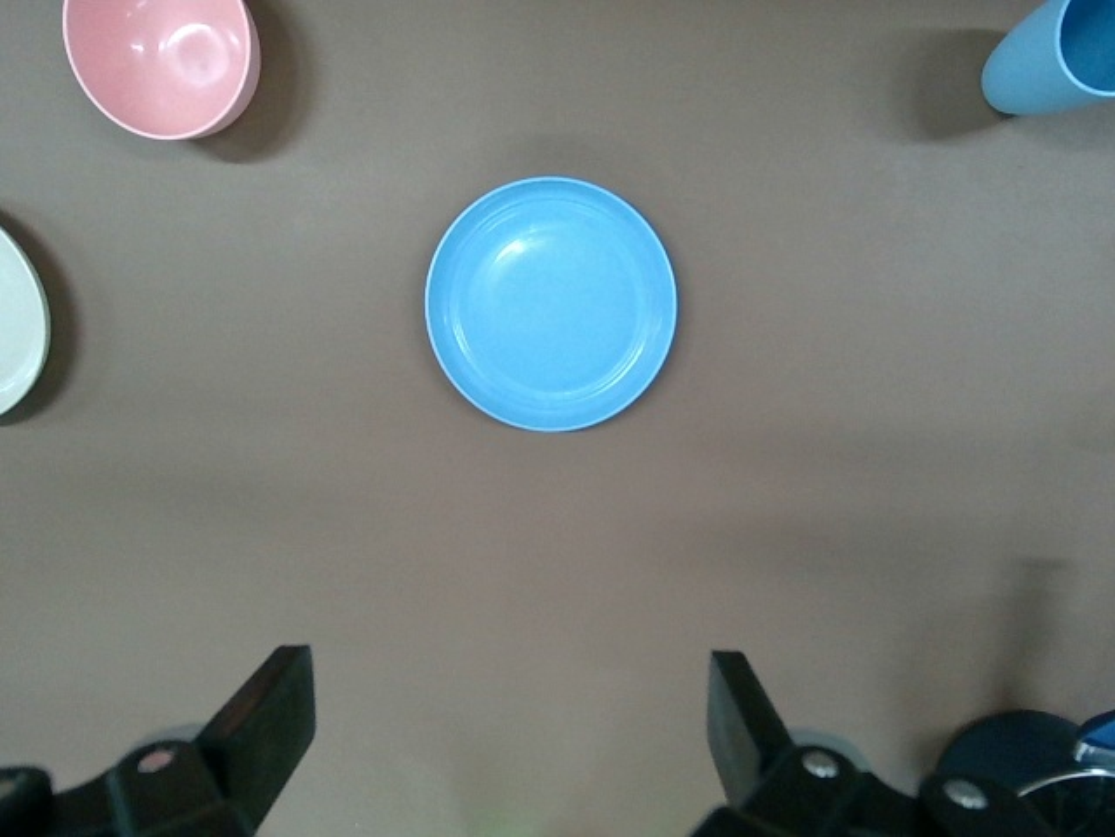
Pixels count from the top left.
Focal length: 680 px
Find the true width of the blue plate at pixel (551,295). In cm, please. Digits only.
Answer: 20.0
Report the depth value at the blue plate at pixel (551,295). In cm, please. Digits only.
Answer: 54.8
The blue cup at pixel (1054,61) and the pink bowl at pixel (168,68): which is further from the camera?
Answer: pink bowl
